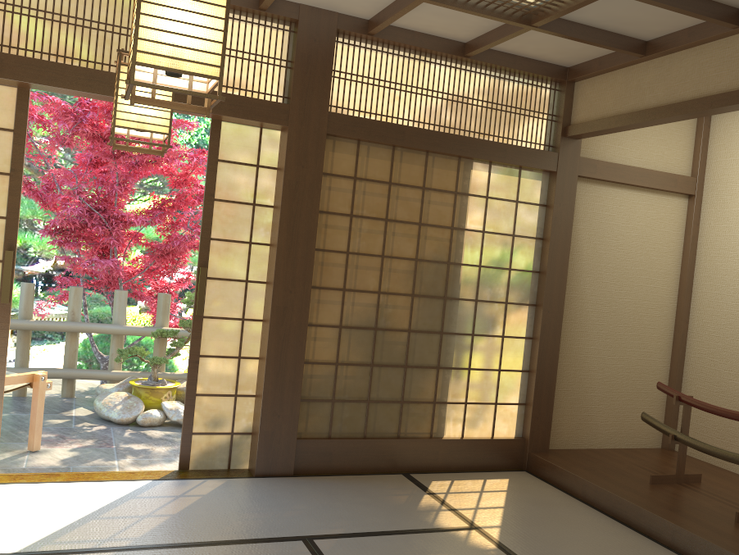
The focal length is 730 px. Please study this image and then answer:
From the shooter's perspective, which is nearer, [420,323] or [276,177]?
[276,177]

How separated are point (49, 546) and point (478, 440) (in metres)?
2.96

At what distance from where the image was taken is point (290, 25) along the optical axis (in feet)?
15.2

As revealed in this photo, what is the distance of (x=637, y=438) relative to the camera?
5.86 metres

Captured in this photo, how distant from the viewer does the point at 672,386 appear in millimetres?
5896

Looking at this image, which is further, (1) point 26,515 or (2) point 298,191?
(2) point 298,191

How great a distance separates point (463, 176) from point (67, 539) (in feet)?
10.9

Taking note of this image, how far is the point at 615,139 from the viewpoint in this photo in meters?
5.60

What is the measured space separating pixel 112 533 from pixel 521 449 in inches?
119

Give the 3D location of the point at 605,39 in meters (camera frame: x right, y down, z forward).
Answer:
(1.46, -1.47, 4.45)

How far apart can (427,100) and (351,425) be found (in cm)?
229

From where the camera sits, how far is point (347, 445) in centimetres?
490

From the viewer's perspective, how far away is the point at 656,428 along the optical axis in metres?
5.02

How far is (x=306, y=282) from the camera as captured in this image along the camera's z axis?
15.3 ft

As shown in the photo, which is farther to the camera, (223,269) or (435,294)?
(435,294)

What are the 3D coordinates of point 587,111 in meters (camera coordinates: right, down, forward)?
(1.56, -1.19, 5.18)

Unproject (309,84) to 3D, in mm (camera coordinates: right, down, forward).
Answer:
(-380, -1218, 4604)

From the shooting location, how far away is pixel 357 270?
490 cm

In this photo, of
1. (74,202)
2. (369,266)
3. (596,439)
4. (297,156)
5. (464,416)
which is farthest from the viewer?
(74,202)

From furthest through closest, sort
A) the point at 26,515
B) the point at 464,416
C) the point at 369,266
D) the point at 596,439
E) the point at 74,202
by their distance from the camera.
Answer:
the point at 74,202 > the point at 596,439 > the point at 464,416 > the point at 369,266 > the point at 26,515

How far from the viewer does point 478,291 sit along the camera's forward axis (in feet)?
17.2

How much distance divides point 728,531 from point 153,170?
6742 millimetres

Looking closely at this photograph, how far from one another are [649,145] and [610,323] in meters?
1.44
